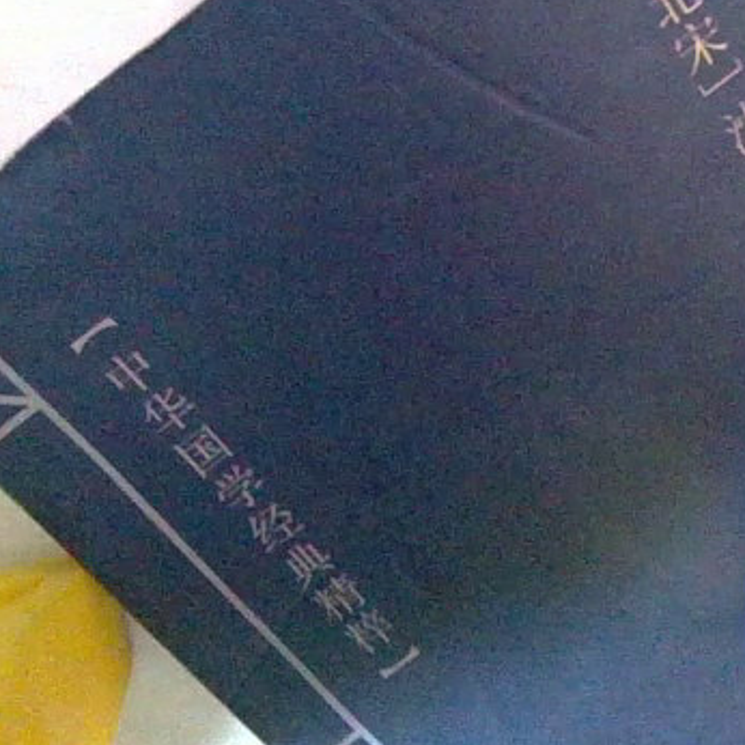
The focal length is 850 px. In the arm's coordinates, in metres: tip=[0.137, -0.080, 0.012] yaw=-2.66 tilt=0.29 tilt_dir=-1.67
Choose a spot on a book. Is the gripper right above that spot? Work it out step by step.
Book: pixel (453, 308)
Going straight down, the gripper lands at: (443, 578)
Gap right in the image ≈ 0.000 m
Gap up in the image ≈ 0.033 m
Image right, in the arm's axes = (cos(yaw), sin(yaw)) = (cos(-2.66), sin(-2.66)) = (-0.886, -0.463)
Image up, in the arm's axes = (-sin(yaw), cos(yaw)) = (0.463, -0.886)
Move = gap right × image right + gap up × image up = 0.000 × (-0.886, -0.463) + 0.033 × (0.463, -0.886) = (0.015, -0.029) m
Goal = tip + move = (0.137, -0.080) + (0.015, -0.029) = (0.152, -0.109) m
Length of the move = √(0.015² + (-0.029)²) = 0.033 m
Lined up (within 0.02 m)? 0.033 ≥ 0.02, so no
